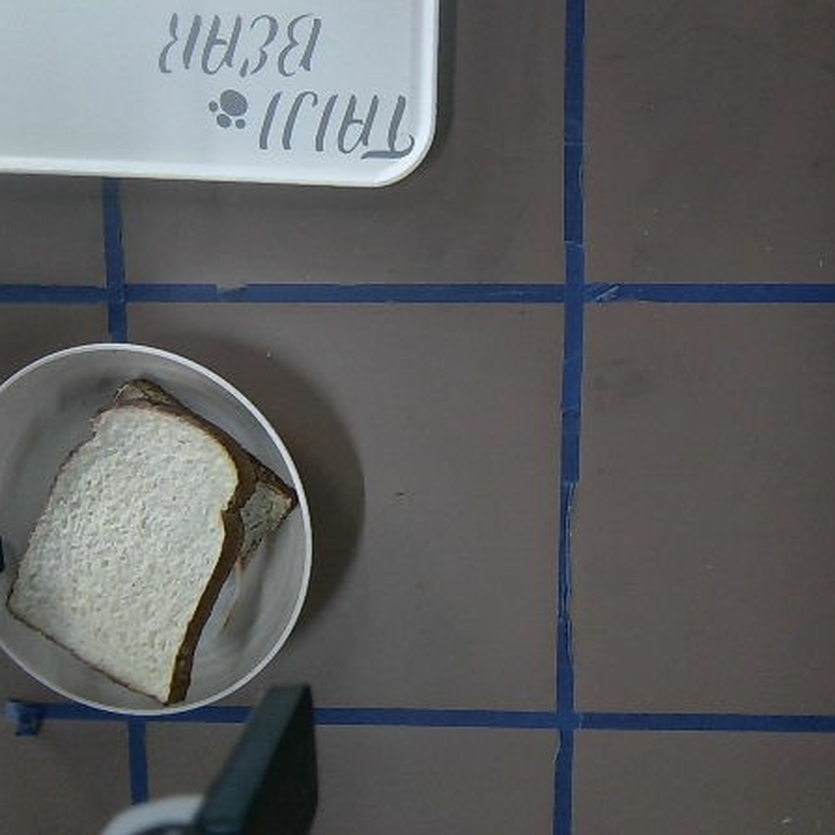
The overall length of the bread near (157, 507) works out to 15.0 cm.
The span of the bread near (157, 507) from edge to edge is 10.6 cm.
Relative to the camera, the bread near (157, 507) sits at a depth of 44.7 cm.
